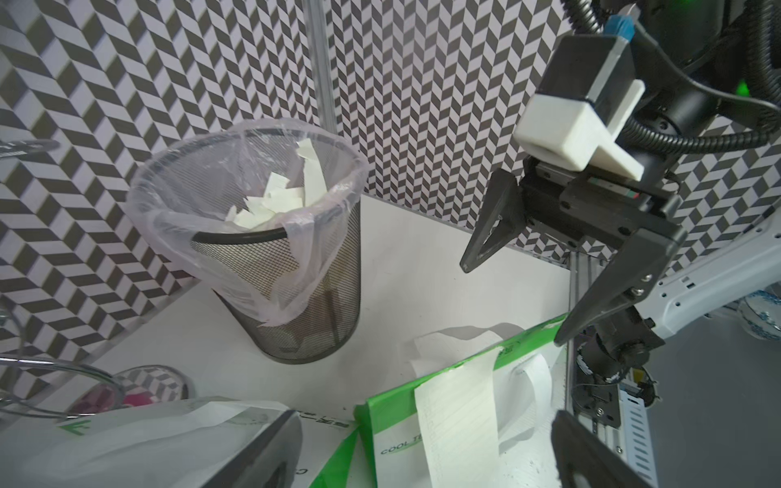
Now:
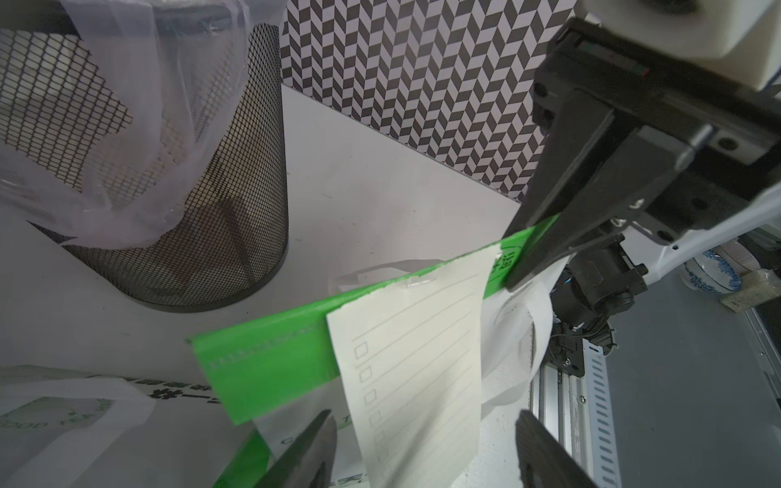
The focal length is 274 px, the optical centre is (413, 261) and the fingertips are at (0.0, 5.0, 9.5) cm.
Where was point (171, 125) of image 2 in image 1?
[311, 263]
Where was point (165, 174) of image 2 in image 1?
[305, 287]
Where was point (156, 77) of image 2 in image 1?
[310, 245]
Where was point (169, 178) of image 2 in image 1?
[307, 288]
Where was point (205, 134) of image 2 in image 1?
[325, 264]
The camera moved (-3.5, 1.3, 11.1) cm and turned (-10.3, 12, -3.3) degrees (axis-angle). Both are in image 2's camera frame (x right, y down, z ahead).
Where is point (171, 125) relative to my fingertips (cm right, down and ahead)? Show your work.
Match in image 1: (311, 263)
Lens distortion: small, but non-square pixels can throw off triangulation
Depth by eye ≈ 14.5 cm
Right of the camera ≈ -13.0 cm
Down from the camera ≈ -6.8 cm
From the fingertips = (right, down, depth) - fingertips = (-13.0, -6.8, 14.5) - (0.0, 5.0, 9.5) = (-13.0, -11.8, 5.0) cm
Would the fingertips close on that exact spot? no
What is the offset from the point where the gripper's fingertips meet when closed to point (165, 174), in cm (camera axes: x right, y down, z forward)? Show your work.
Match in image 1: (305, 287)
Lens distortion: small
Without the rotation = (305, 287) rotated by (10.3, -12, 3.3) degrees = (231, 229)
Shift in x = 231 - 165 = 66 px
Pixels from centre = 231 - 413 = -182 px
Depth = (focal length · move right - pixels from centre · move ahead) / shift = (274 · (-3.5) - (-182) · 11.1) / 66 = (-959 - (-2020.2)) / 66 = 1061.2 / 66 = 16.1 cm
Right of the camera ≈ -14.7 cm
Down from the camera ≈ -4.8 cm
From the fingertips = (right, down, depth) - fingertips = (-14.7, -4.8, 16.1) - (0.0, 5.0, 9.5) = (-14.7, -9.8, 6.6) cm
Would the fingertips close on that exact spot? no
